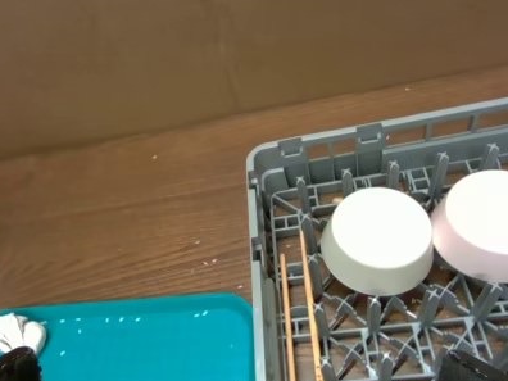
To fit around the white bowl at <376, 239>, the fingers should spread 10.7 centimeters.
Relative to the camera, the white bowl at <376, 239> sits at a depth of 41.3 centimeters.
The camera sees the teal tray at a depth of 50.5 centimeters.
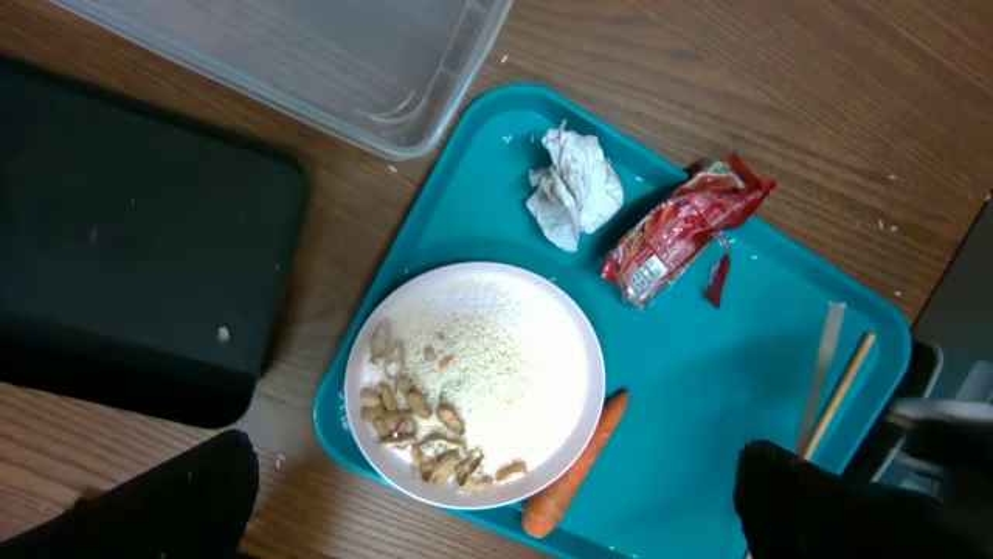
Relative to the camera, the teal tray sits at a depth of 40.1 centimeters.
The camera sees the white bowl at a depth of 36.8 centimeters.
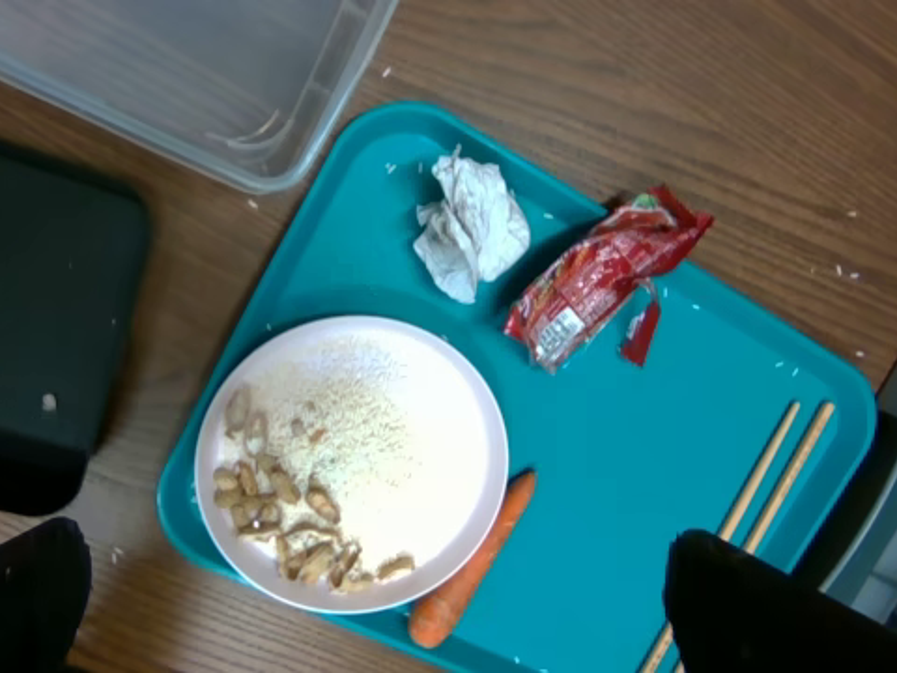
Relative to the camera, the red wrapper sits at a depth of 35.2 centimeters.
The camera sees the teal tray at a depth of 40.2 centimeters.
